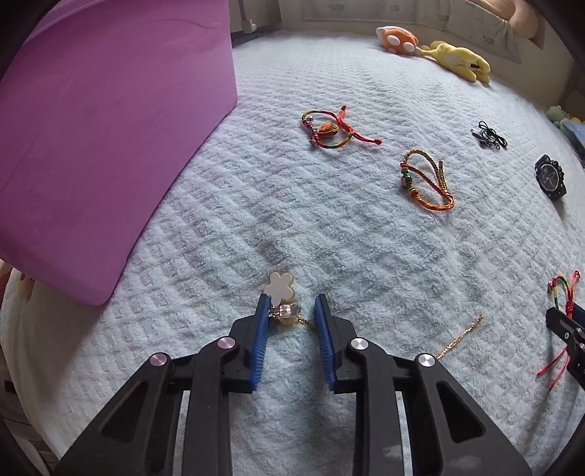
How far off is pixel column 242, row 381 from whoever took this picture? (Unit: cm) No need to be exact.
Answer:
6 centimetres
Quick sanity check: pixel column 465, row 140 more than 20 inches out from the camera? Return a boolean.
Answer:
false
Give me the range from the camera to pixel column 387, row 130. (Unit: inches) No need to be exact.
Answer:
8 inches
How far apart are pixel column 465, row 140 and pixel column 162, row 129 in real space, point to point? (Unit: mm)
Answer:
314 millimetres
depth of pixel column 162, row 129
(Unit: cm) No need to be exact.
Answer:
14 centimetres
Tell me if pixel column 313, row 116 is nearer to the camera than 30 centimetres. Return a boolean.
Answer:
true
